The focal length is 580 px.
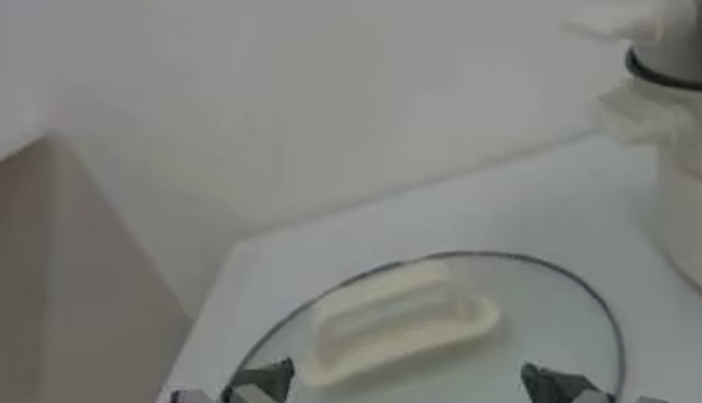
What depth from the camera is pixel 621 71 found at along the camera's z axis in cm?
63.0

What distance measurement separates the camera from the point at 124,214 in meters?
0.732

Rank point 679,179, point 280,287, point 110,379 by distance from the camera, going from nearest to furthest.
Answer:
point 679,179 → point 280,287 → point 110,379

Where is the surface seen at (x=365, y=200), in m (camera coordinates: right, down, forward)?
(0.018, -0.001, 0.702)

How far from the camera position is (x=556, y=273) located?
1.446 feet

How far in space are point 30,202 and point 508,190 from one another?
570 mm

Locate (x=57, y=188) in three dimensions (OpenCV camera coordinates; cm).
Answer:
(-35.3, -1.5, 72.4)

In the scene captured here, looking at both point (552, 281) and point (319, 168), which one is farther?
point (319, 168)

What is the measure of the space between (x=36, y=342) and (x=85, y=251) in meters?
0.167

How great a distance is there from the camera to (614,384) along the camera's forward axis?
1.058 ft

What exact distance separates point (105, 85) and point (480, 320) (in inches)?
20.13

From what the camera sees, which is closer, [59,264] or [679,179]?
[679,179]

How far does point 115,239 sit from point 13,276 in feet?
0.503

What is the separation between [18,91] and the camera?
26.94 inches

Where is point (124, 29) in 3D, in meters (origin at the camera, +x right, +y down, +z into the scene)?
(-0.243, -0.185, 0.651)

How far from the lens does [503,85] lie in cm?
64.5

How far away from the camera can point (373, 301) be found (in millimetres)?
372

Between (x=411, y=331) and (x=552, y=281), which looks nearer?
(x=411, y=331)

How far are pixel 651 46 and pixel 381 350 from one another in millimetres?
245

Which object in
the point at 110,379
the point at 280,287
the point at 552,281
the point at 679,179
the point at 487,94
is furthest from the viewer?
the point at 110,379

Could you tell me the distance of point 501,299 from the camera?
0.434m

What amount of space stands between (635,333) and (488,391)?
0.101m

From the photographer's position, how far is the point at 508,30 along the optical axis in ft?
2.049
